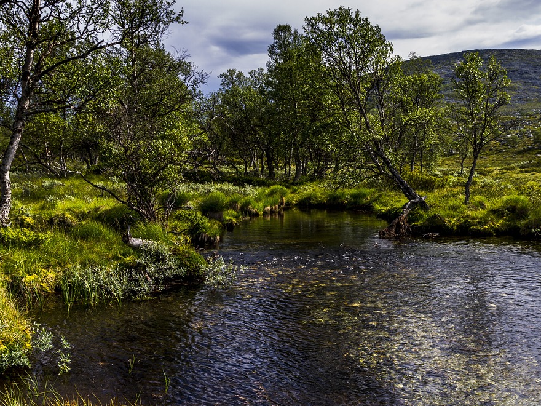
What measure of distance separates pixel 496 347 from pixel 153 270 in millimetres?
11042

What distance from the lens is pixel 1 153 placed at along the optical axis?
6634 centimetres

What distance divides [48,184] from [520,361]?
107 ft

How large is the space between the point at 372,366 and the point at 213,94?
58.1 metres

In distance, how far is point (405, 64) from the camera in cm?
5180

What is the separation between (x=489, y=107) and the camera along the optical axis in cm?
2479

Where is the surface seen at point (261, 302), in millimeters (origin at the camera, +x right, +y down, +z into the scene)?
(-258, 3327, 13098)

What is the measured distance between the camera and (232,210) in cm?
3041

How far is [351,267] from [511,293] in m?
6.27

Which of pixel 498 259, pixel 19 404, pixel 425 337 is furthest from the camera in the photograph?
pixel 498 259

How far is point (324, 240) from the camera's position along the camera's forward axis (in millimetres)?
22524

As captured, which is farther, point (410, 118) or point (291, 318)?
point (410, 118)

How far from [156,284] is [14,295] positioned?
4.11m

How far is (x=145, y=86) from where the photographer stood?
25.7m

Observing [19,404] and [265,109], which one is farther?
[265,109]

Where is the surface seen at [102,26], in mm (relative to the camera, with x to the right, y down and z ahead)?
(-7090, -7545, 16420)

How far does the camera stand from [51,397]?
25.4 feet

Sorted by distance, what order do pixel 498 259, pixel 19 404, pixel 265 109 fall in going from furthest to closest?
1. pixel 265 109
2. pixel 498 259
3. pixel 19 404

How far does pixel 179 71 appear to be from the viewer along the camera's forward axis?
1158 inches

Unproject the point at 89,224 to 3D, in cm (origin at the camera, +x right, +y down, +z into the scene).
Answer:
(-782, 87, 1730)

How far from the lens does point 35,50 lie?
16729 mm

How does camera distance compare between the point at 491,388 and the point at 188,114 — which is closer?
the point at 491,388

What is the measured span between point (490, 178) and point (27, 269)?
5189 centimetres
